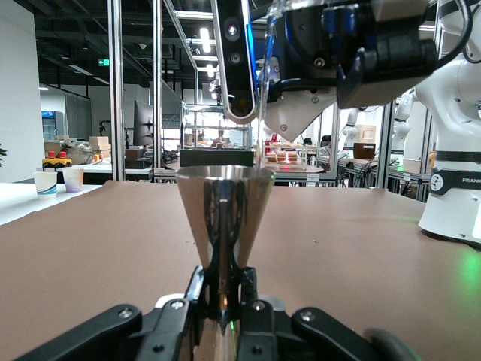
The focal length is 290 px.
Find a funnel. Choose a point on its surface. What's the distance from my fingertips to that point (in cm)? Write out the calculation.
Where the fingertips would meet: pixel (224, 293), depth ≈ 16.4 cm
Funnel: pixel (224, 197), depth ≈ 11.7 cm
Ahead = object depth − fingertip depth = 11.7 − 16.4 = -4.7 cm
Right of the fingertips ≈ 0.3 cm
Down from the fingertips ≈ -5.7 cm
Distance = √(ahead² + right² + down²) = √((-4.7)² + 0.3² + (-5.7)²) = 7.4 cm
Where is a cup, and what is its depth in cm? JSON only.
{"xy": [46, 180], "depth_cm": 94.0}
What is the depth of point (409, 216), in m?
0.802
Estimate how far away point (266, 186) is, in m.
0.125
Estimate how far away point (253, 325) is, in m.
0.102
